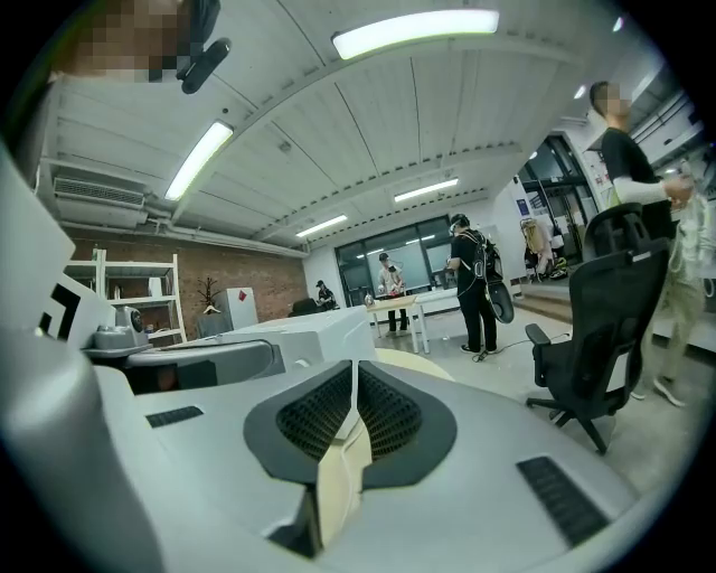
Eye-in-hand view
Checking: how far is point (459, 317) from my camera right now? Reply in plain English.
The camera is 3.55 m from point (459, 317).
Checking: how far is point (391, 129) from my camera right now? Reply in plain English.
The camera is 1.71 m from point (391, 129).
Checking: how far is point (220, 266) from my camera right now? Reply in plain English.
The camera is 2.95 m from point (220, 266).
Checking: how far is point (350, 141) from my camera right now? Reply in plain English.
The camera is 1.84 m from point (350, 141).
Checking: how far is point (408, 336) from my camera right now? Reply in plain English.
The camera is 3.22 m from point (408, 336).
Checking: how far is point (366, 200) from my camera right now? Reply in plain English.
The camera is 3.56 m from point (366, 200).
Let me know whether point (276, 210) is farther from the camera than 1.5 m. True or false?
true
